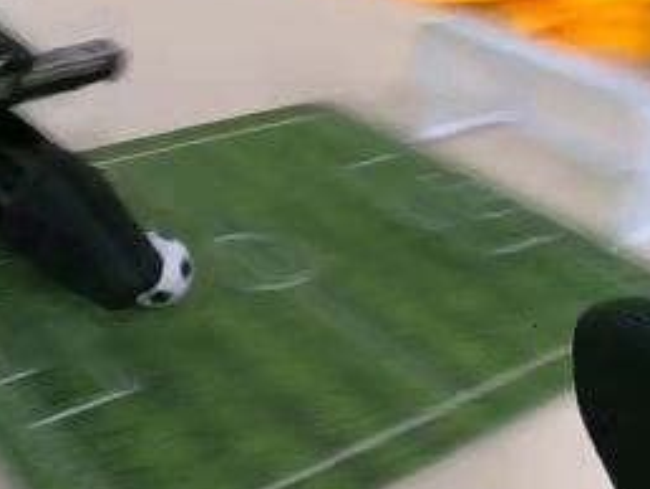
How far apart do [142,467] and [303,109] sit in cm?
25.3

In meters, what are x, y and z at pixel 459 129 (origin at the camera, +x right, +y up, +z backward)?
(0.060, 0.052, -0.467)

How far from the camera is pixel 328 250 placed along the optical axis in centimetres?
34.9

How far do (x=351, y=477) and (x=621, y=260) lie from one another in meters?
0.168

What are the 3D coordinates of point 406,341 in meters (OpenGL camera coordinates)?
(0.024, -0.029, -0.307)

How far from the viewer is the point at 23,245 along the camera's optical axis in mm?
278

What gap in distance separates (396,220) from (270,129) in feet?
0.285

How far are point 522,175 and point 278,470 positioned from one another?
22.4cm

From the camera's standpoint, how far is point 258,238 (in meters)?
0.351

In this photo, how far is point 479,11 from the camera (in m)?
0.651

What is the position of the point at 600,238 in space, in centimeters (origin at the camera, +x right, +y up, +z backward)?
(10.2, 0.2, -39.0)

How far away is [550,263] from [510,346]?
0.203ft

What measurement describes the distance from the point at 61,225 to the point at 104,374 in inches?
1.70

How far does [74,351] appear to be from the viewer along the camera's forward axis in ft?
0.909

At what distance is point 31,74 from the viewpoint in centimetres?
29.9

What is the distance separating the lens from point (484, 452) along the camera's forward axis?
26.6cm

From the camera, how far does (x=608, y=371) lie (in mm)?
98

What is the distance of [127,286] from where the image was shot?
27.1 cm
